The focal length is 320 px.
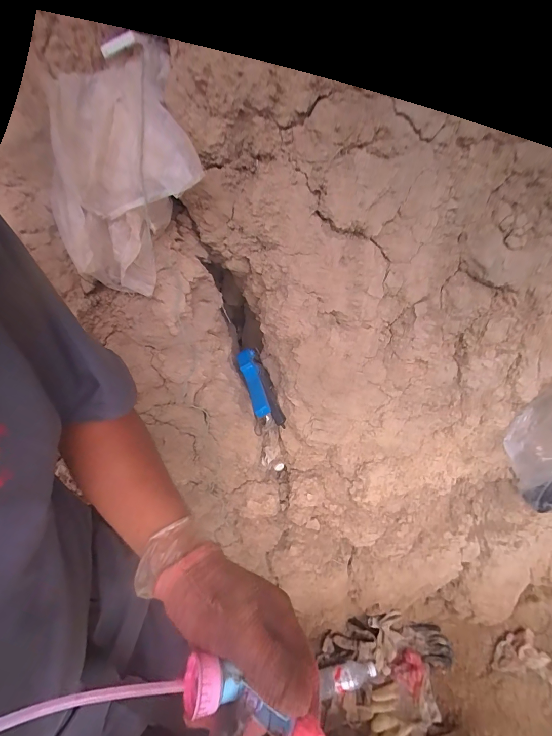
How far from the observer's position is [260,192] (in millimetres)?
397

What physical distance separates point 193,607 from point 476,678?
119.0 centimetres

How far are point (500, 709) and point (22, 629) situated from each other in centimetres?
128.4

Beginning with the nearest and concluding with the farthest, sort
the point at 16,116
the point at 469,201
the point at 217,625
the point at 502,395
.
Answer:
the point at 217,625 → the point at 16,116 → the point at 469,201 → the point at 502,395

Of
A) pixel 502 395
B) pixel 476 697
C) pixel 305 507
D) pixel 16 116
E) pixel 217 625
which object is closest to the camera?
pixel 217 625

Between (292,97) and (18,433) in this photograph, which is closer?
(18,433)

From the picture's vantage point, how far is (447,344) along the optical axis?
1.829ft

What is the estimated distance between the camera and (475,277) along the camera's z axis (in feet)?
1.611

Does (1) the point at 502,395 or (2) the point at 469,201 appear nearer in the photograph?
(2) the point at 469,201

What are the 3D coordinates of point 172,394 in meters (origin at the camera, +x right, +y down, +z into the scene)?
(-0.164, 0.042, 0.509)

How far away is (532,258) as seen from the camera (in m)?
0.488

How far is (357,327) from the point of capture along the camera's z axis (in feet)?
1.630

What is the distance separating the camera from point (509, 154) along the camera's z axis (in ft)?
1.484

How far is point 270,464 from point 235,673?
0.457 meters

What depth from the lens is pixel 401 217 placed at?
43.9 centimetres

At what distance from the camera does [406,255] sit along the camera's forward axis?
46.1 centimetres

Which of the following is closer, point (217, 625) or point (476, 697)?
point (217, 625)

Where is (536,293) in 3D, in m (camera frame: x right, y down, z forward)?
(0.418, -0.119, 0.513)

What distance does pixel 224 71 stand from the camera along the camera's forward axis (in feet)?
1.176

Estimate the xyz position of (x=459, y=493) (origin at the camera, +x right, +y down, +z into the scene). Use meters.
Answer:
(0.408, 0.279, 0.713)

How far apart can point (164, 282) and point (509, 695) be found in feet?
4.568

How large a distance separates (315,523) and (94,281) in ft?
2.055

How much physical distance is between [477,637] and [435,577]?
41.5 centimetres
